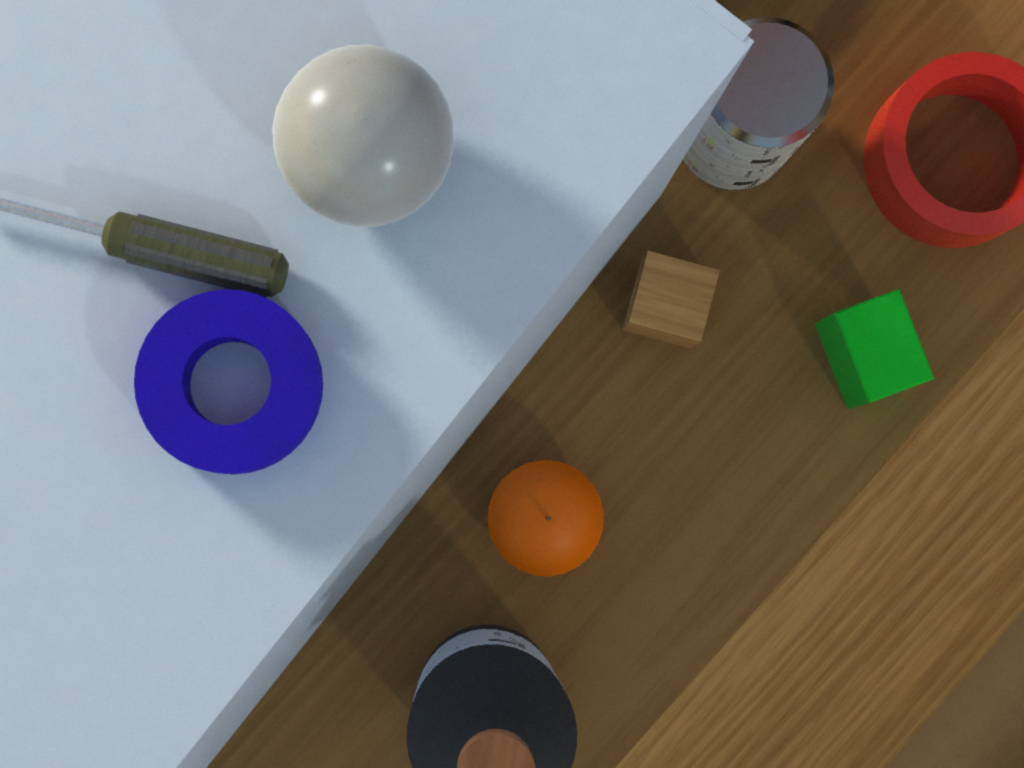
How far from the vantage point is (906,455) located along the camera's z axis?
1856 millimetres

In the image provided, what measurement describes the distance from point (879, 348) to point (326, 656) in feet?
1.124

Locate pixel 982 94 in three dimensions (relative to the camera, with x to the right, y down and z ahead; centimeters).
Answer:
(26.4, -16.2, 98.4)

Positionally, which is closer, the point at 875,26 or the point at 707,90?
the point at 707,90

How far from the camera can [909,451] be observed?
1.857m

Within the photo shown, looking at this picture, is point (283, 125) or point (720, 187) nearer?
point (283, 125)

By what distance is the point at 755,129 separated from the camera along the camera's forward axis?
0.868 m

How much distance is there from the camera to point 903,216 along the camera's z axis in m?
0.965

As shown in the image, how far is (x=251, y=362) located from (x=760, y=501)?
40.6cm

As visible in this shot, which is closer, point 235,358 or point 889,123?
point 235,358

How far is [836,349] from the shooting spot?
955mm

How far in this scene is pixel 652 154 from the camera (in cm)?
66.4

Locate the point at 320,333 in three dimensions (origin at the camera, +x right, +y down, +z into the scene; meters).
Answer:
(-0.071, -0.019, 0.655)

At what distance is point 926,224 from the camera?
3.120 feet

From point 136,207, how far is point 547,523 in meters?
0.334

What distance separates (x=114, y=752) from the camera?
642mm

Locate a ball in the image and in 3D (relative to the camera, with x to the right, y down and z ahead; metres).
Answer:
[363,135], at (-0.050, -0.084, 0.597)

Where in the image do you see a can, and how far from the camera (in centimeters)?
(764, 107), 86.9 centimeters

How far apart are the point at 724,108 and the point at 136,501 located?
374 millimetres
